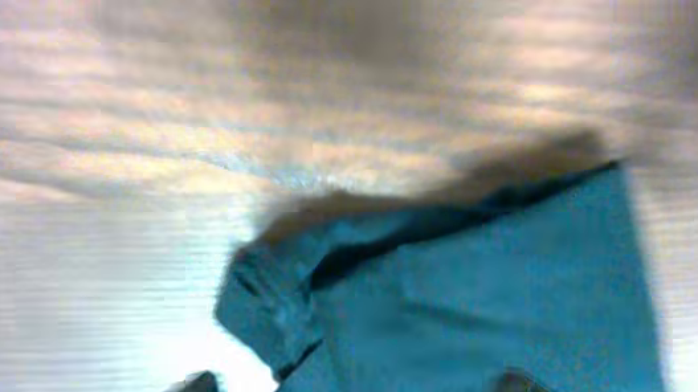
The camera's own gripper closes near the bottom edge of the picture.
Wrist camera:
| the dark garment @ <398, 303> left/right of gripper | right |
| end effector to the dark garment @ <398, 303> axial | 0.103 metres |
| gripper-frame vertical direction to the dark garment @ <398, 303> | down |
